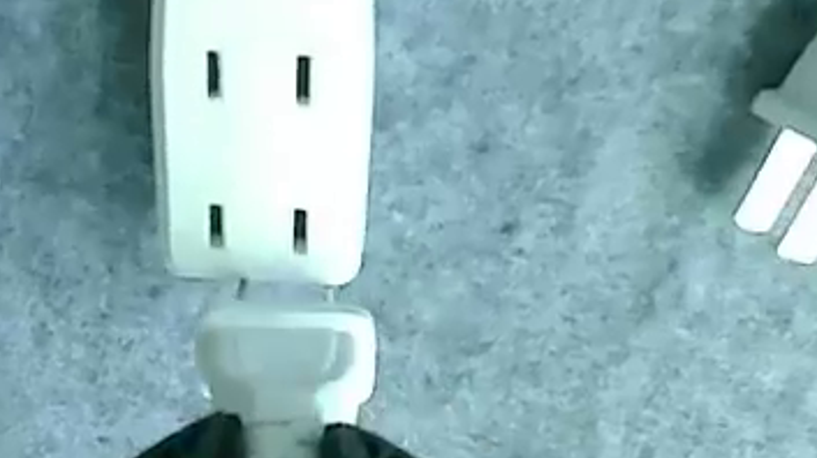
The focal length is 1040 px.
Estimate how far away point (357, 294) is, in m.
0.176
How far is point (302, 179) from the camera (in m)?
0.145
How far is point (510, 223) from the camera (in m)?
0.169
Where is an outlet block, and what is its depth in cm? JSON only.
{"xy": [262, 100], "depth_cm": 14.0}
